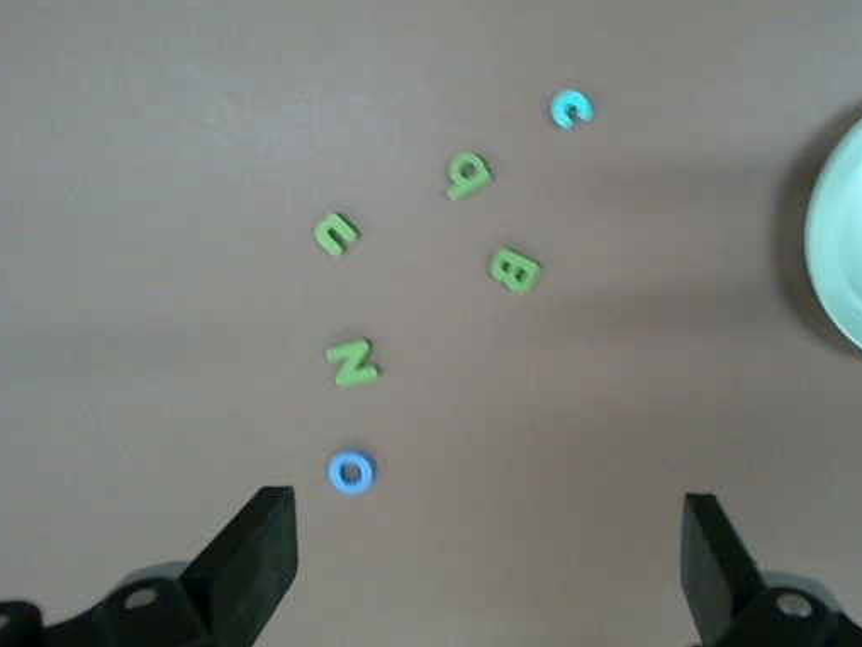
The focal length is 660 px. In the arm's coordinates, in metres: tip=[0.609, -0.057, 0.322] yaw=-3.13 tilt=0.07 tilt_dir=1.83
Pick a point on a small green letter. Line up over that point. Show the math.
Small green letter: at (513, 269)
Going straight down, the gripper lands at: (509, 292)
Gap right in the picture: about 0.003 m
Gap up in the picture: about 0.018 m
Picture right, in the arm's axes = (cos(yaw), sin(yaw)) = (cos(-3.13), sin(-3.13)) = (-1.000, -0.012)
Picture up, in the arm's axes = (-sin(yaw), cos(yaw)) = (0.012, -1.000)
Move = gap right * picture right + gap up * picture up = 0.003 * (-1.000, -0.012) + 0.018 * (0.012, -1.000) = (-0.003, -0.018) m
Goal = tip + move = (0.609, -0.057) + (-0.003, -0.018) = (0.606, -0.075) m
Distance to move = sqrt((-0.003)^2 + (-0.018)^2) = 0.018 m
Already lined up (within 0.02 m)? 0.018 < 0.02, so yes
